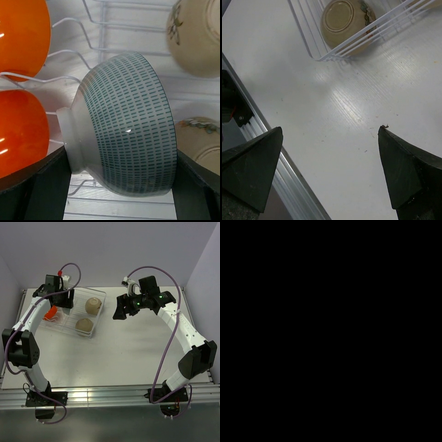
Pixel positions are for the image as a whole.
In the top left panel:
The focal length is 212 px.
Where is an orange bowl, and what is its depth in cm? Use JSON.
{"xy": [5, 133], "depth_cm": 20.6}
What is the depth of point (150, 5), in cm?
29.1
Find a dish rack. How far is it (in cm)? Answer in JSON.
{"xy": [122, 21], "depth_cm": 29.3}
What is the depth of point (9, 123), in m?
0.210
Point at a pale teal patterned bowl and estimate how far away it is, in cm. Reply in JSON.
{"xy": [124, 123], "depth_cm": 11.5}
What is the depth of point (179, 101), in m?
0.310
